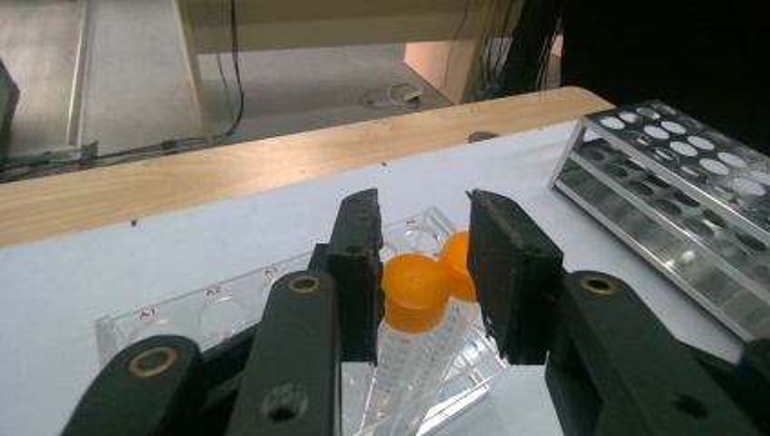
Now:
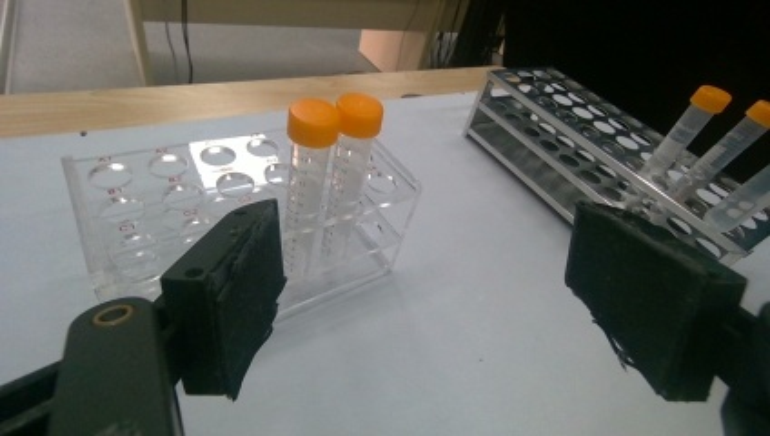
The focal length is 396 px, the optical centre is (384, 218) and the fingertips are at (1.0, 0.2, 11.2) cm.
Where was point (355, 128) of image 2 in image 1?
[463, 288]
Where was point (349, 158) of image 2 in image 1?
[456, 317]
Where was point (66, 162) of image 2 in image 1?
[101, 326]
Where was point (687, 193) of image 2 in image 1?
out of view
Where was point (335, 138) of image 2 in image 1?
[442, 315]
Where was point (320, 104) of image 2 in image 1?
[420, 267]
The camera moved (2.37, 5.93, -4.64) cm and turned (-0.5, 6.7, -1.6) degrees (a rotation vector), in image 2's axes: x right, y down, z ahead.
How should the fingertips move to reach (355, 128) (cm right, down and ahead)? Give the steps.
Match in image 1: (463, 288)
Lens distortion: small
Without the rotation = (463, 288) rotated by (0.5, -6.7, 1.6) degrees = (414, 285)
Shift in y = 285 - 128 = 157 px
Pixels from centre = 285 - 218 = 67 px
Depth = (focal length · move down - pixels from centre · move ahead) / shift = (396 · 5.93 - 67 · (-4.64)) / 157 = (2348.28 - (-310.88)) / 157 = 2659.16 / 157 = 16.9 cm
Right of the camera = (x - centre x) · depth / focal length = (355 - 384) · 16.9 / 396 = -1.2 cm
Down from the camera = (y - centre y) · depth / focal length = (128 - 218) · 16.9 / 396 = -3.8 cm
Offset = (right, down, depth) - fingertips = (-1.2, -3.8, 16.9) - (1.0, 0.2, 11.2) = (-2.2, -4.0, 5.7) cm
If I closed now, would that point be between the fingertips? no
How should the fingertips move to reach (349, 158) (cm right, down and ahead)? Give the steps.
Match in image 1: (456, 317)
Lens distortion: small
Without the rotation = (456, 317) rotated by (0.5, -6.7, 1.6) degrees = (406, 313)
Shift in y = 313 - 158 = 155 px
Pixels from centre = 313 - 218 = 95 px
Depth = (focal length · move down - pixels from centre · move ahead) / shift = (396 · 5.93 - 95 · (-4.64)) / 155 = (2348.28 - (-440.8)) / 155 = 2789.08 / 155 = 18.0 cm
Right of the camera = (x - centre x) · depth / focal length = (349 - 384) · 18.0 / 396 = -1.6 cm
Down from the camera = (y - centre y) · depth / focal length = (158 - 218) · 18.0 / 396 = -2.7 cm
Offset = (right, down, depth) - fingertips = (-1.6, -2.7, 18.0) - (1.0, 0.2, 11.2) = (-2.6, -2.9, 6.8) cm
If I closed now, would that point be between the fingertips? no
